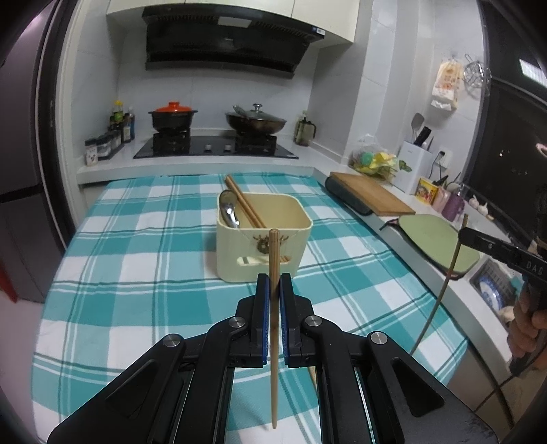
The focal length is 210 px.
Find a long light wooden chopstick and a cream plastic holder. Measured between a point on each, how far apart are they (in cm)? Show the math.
Long light wooden chopstick: pixel (274, 296), depth ≈ 12.1 cm
Cream plastic holder: pixel (242, 248), depth ≈ 33.4 cm
Difference in the image plane ≈ 4.9 cm
Depth difference = 33.4 − 12.1 = 21.3 cm
Total distance = √(difference in the image plane² + depth difference²) = √(4.9² + 21.3²) = 21.9 cm
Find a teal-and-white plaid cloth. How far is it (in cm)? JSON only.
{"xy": [135, 278], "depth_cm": 33.0}
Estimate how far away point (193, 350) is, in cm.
6.8
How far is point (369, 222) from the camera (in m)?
0.613
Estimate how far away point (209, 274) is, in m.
0.383
